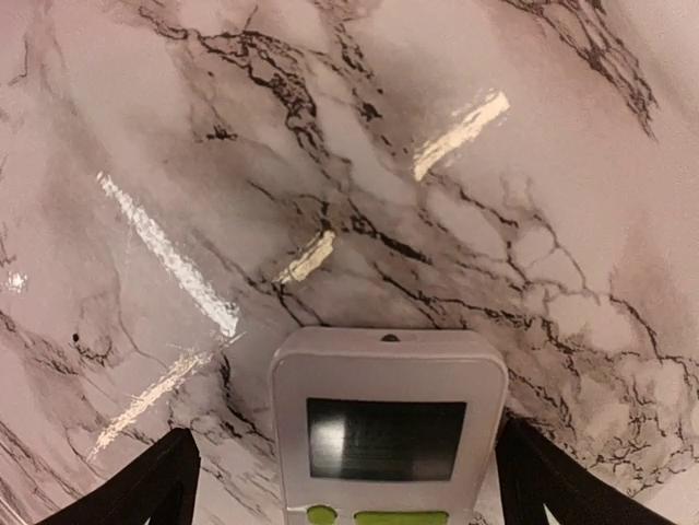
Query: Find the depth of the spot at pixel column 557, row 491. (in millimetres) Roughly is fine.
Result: 61 mm from the camera.
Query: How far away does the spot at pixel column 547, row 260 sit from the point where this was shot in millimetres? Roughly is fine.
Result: Close to 85 mm.
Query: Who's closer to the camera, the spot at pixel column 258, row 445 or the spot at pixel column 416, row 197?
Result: The spot at pixel column 416, row 197 is closest.
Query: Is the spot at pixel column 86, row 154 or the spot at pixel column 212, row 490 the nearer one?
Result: The spot at pixel column 86, row 154, I think.
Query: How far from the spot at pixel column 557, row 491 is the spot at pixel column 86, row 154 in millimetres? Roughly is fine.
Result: Around 147 mm, point to point.
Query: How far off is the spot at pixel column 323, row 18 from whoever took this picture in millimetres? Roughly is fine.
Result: Somewhere near 77 mm.
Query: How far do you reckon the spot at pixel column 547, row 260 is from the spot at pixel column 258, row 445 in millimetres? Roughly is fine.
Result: My estimate is 98 mm.
